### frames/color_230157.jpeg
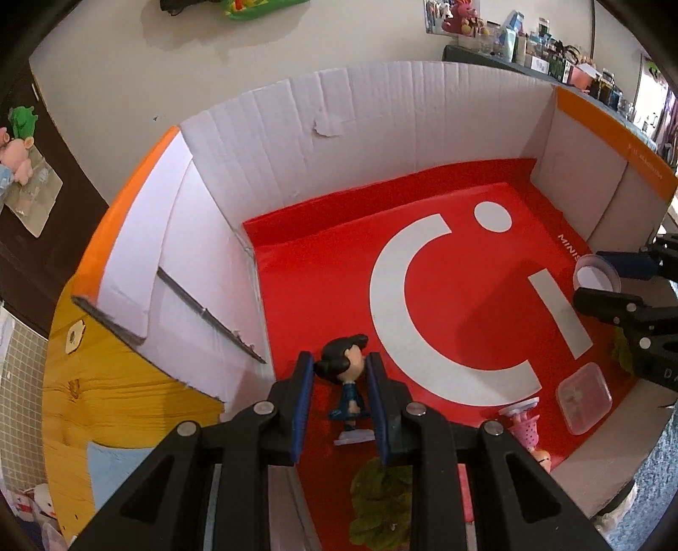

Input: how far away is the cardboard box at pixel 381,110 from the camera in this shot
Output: It's roughly 12.3 centimetres from the lens.
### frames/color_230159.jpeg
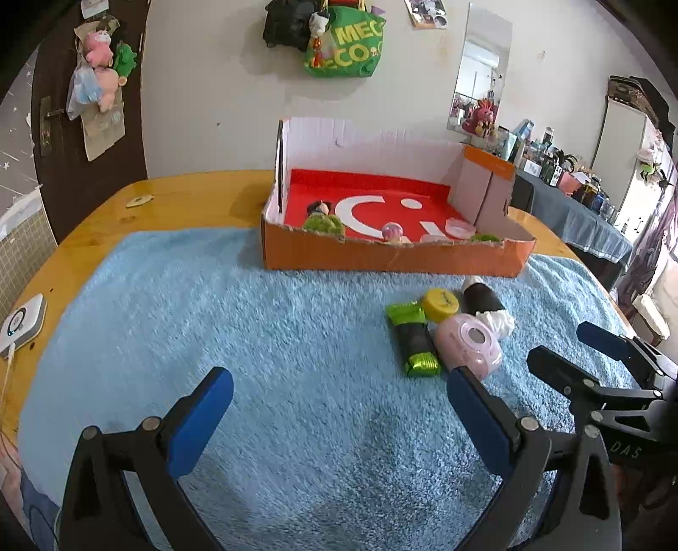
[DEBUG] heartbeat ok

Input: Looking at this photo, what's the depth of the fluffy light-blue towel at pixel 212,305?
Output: It's roughly 17.7 centimetres from the lens.
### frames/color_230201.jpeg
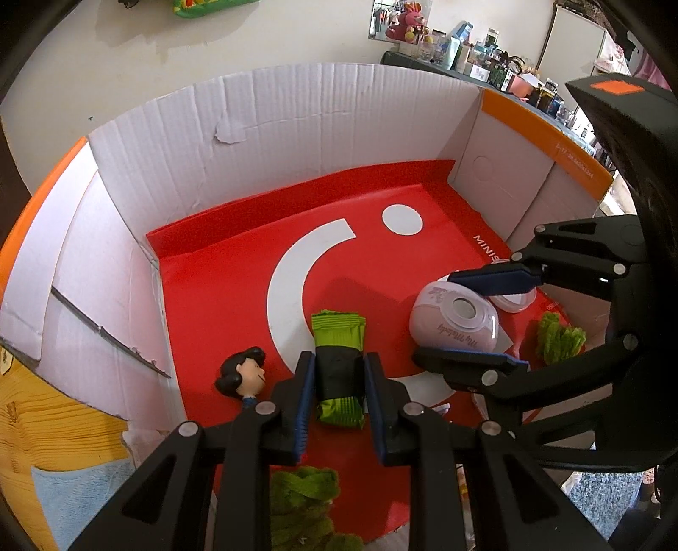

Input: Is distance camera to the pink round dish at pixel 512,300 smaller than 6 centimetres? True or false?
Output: false
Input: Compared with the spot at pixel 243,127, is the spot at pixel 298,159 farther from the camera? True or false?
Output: true
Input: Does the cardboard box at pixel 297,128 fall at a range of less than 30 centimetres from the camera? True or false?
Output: true
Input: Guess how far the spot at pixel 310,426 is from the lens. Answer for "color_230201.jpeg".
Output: Depth: 11.2 centimetres.
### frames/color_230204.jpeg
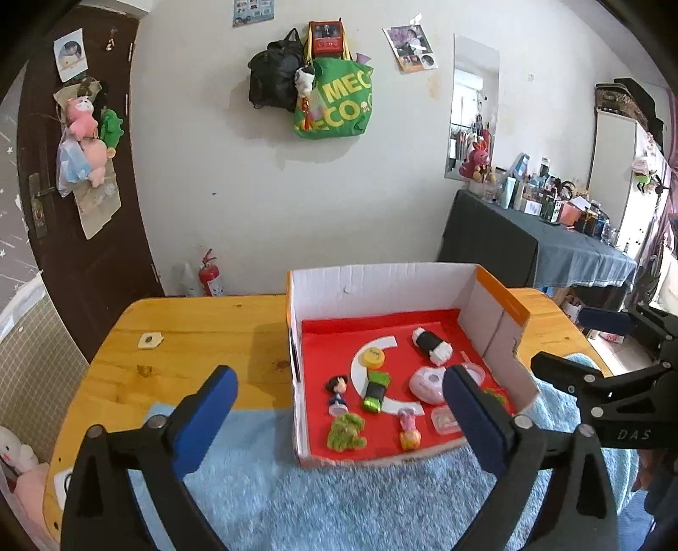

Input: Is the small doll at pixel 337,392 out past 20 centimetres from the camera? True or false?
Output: true
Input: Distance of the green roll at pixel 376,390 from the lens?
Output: Approximately 28.8 centimetres.
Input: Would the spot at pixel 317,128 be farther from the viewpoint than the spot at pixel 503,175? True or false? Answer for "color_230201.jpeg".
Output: false
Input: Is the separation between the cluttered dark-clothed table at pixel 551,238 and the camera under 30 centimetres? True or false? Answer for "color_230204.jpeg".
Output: false
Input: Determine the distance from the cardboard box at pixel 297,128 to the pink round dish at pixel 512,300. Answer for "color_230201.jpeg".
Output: Approximately 17.4 centimetres.
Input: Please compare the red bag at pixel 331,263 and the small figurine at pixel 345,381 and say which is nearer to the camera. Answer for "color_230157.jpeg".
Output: The small figurine, it seems.
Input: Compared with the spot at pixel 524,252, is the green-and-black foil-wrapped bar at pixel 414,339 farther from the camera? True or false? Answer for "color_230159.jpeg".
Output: false
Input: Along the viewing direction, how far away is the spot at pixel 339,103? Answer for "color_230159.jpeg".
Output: 103.0 centimetres, roughly.
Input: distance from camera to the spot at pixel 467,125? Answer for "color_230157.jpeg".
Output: 13.6 centimetres.
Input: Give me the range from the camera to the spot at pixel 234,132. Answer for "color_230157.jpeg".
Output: Its depth is about 11.0 centimetres.
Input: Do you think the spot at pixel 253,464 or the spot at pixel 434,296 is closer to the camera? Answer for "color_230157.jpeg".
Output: The spot at pixel 253,464 is nearer the lens.
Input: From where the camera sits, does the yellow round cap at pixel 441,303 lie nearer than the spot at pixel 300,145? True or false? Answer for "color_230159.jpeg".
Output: true
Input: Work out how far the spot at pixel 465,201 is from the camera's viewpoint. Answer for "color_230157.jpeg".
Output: Estimated at 17.7 centimetres.
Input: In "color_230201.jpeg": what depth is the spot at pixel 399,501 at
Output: That's 9.3 centimetres.
